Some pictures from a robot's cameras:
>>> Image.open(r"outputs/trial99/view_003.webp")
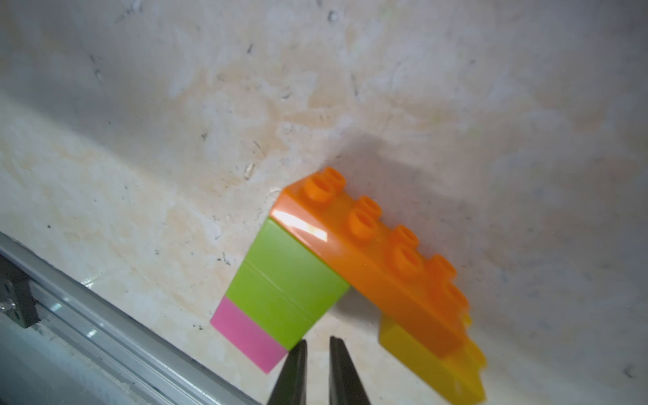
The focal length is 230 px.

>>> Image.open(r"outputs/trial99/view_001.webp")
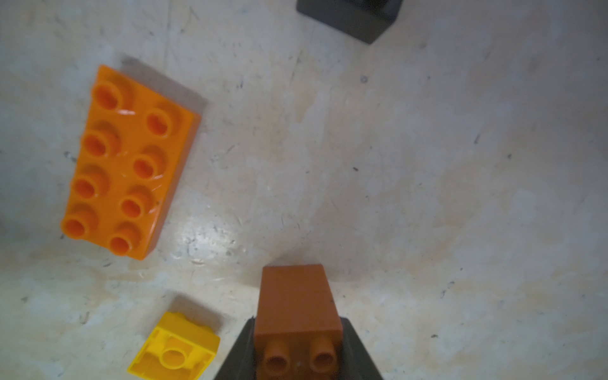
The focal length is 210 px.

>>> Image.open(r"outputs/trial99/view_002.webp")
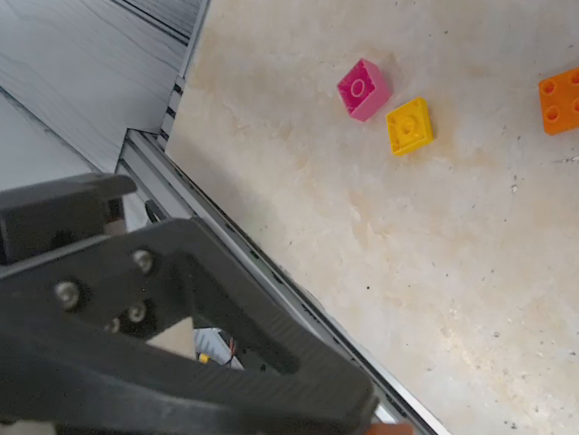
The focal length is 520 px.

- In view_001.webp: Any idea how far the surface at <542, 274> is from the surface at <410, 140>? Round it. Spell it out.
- eleven centimetres
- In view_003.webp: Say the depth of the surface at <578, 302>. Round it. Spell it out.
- seven centimetres
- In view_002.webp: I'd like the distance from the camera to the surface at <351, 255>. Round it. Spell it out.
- forty-three centimetres
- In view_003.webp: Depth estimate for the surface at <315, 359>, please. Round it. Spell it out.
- twelve centimetres
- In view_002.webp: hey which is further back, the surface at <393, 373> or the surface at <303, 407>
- the surface at <393, 373>
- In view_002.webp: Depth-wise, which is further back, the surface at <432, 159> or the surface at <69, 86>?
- the surface at <69, 86>
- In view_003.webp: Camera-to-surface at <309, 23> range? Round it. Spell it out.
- seven centimetres
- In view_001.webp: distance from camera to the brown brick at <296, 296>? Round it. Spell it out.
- nine centimetres
